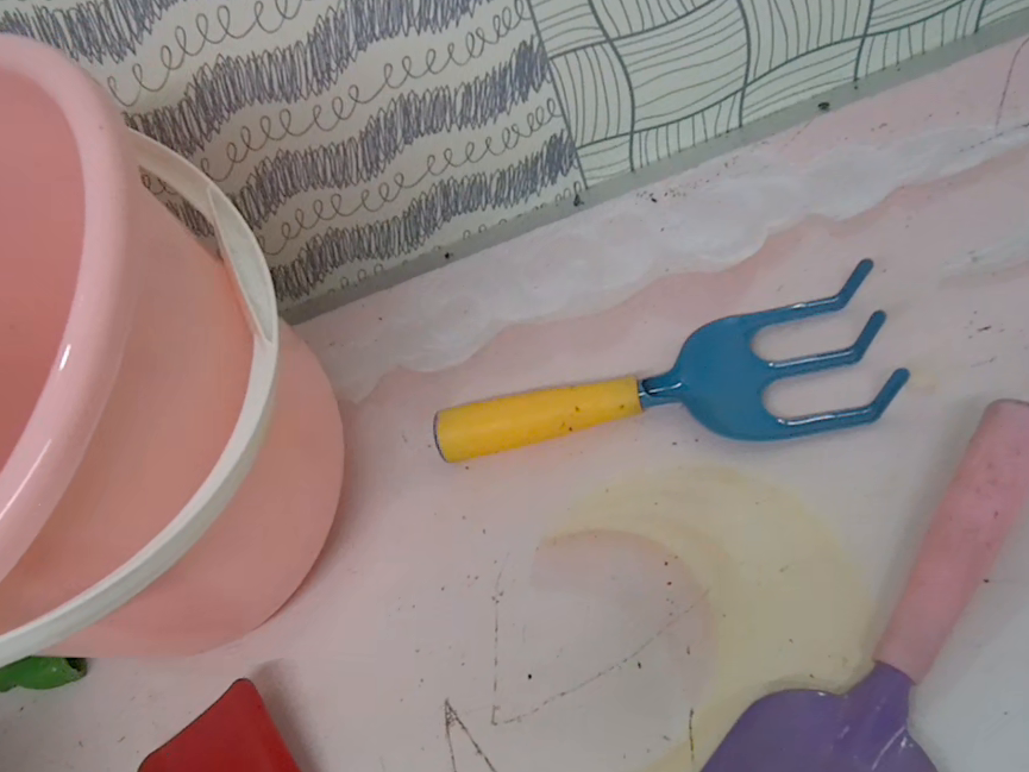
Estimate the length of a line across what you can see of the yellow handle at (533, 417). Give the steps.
Real span ≈ 9.9 cm
Edges: (435, 439), (638, 395)
Apparent span = √((638 − 435)² + (439 − 395)²) = 208 px
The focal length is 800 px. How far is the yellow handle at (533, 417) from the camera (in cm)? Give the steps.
Depth = focal length × real span / apparent span = 800 × 9.9 / 208 = 38.1 cm
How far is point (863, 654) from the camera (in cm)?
29.5
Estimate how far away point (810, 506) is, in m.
0.33
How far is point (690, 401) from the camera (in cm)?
36.5
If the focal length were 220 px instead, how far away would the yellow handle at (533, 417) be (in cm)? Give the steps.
Depth = focal length × real span / apparent span = 220 × 9.9 / 208 = 10.5 cm
